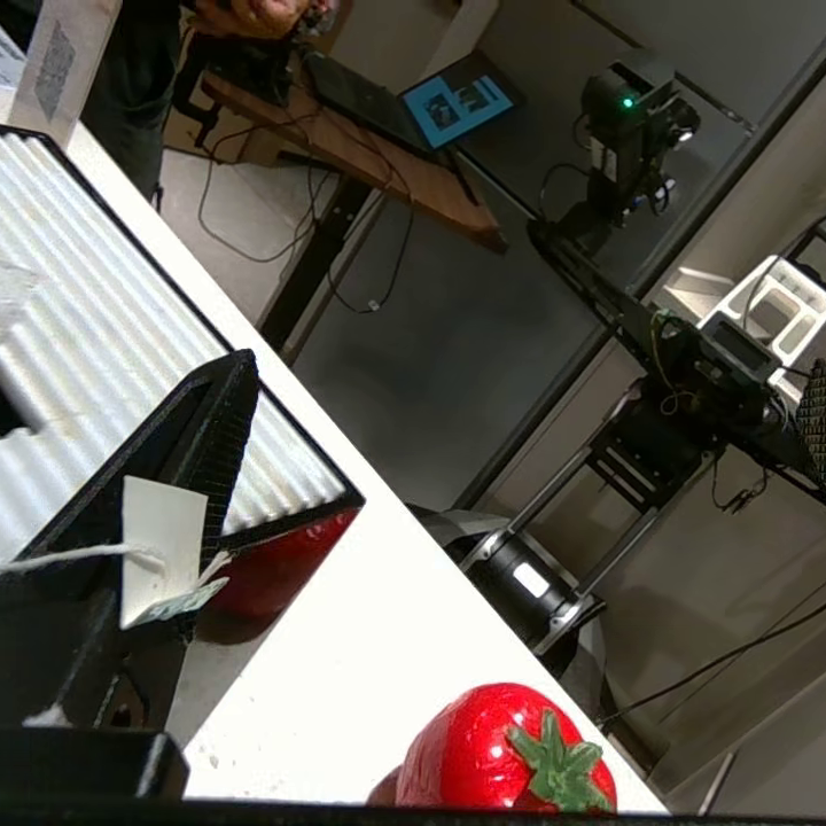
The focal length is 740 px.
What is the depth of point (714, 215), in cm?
134.8
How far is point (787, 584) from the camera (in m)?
1.21
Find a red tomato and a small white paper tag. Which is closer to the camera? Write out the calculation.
Red tomato: pixel (499, 755), depth ≈ 23.4 cm
Small white paper tag: pixel (163, 512), depth ≈ 8.4 cm
Depths: 8.4 < 23.4
Closer to the camera: small white paper tag
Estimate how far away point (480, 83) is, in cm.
133.8
